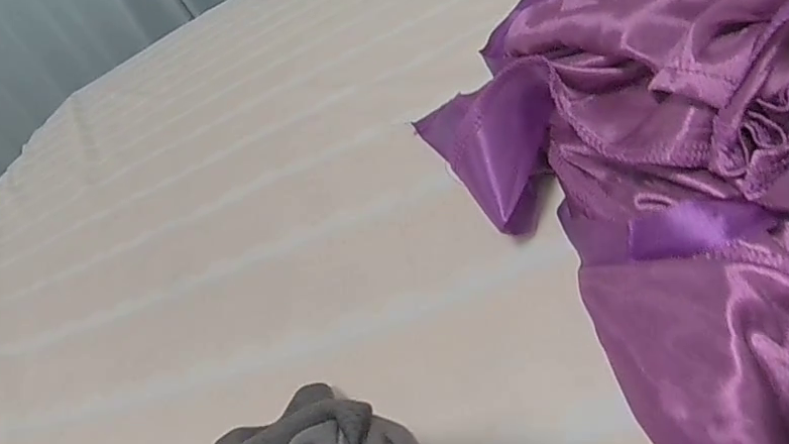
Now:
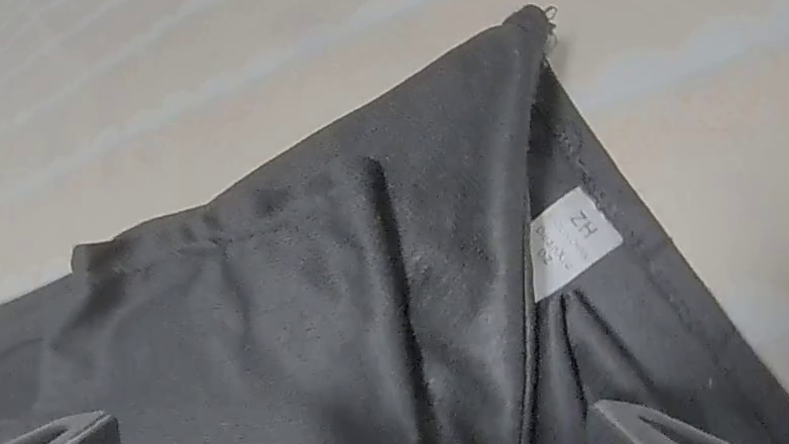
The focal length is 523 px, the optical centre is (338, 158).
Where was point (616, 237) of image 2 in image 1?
out of view
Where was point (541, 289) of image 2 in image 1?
out of view
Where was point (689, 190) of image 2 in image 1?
out of view
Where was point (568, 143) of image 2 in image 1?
out of view
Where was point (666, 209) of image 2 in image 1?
out of view
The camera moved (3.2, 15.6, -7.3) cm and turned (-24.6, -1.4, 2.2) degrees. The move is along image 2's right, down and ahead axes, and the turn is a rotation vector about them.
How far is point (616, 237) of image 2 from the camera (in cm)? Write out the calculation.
Match in image 1: out of view, so can't triangulate
Depth ≈ 12.6 cm
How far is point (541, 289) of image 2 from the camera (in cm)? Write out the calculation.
Match in image 1: out of view, so can't triangulate
Depth ≈ 13.1 cm
